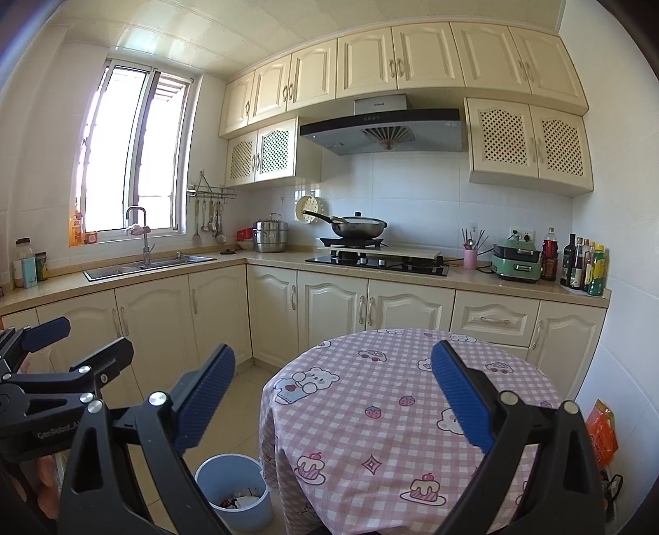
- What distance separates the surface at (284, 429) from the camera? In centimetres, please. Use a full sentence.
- The depth at the surface at (284, 429) is 32 cm.
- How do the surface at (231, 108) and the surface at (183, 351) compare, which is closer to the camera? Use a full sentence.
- Of the surface at (231, 108) and the surface at (183, 351), nearest the camera position is the surface at (183, 351).
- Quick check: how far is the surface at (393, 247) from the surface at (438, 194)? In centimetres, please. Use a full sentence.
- Taking depth into account, the surface at (393, 247) and the surface at (438, 194) are 46 cm apart.
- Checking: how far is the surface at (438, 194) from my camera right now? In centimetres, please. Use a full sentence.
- The surface at (438, 194) appears at a camera distance of 147 cm.
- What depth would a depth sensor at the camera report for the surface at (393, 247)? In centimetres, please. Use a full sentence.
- The camera sees the surface at (393, 247) at a depth of 153 cm.
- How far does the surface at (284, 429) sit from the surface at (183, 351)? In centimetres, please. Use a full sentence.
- Measured point to point, the surface at (183, 351) and the surface at (284, 429) are 115 cm apart.
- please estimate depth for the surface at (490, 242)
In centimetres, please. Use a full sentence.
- Measured from the camera, the surface at (490, 242) is 133 cm away.
